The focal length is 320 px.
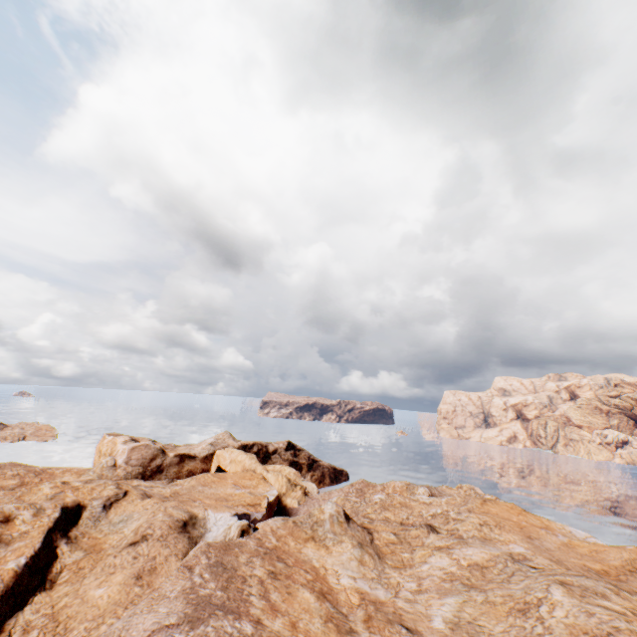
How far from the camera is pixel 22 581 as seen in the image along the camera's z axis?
1895 centimetres

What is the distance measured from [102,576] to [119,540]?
14.5 ft

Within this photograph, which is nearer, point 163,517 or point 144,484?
point 163,517

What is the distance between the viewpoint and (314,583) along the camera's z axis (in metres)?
19.3

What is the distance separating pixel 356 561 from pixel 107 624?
14950 millimetres

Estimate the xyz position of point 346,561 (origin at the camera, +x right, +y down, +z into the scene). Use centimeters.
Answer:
(197, 1694, 2217)

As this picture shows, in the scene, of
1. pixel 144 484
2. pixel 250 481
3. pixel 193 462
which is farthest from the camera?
pixel 193 462

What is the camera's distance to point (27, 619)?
17.2 m

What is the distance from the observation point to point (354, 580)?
20.3m

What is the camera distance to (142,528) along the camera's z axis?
23.5 meters

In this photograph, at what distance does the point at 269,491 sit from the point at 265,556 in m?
22.2

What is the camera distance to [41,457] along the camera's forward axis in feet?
254

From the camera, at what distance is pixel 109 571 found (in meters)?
20.8

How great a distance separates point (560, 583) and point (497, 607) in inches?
152

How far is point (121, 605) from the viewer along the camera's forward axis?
57.3 feet

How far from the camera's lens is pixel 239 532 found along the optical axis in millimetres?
23047

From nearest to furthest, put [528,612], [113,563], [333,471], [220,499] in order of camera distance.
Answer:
1. [528,612]
2. [113,563]
3. [220,499]
4. [333,471]

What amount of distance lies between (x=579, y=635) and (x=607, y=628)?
4.24 ft

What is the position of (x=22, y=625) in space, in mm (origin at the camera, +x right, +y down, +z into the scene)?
(-15703, 16284, 16891)

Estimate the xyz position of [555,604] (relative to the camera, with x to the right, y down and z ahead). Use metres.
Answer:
(12.12, 14.61, 16.27)

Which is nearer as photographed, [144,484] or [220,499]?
[220,499]

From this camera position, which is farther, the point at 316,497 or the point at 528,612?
the point at 316,497

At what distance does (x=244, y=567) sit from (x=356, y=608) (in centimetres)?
681
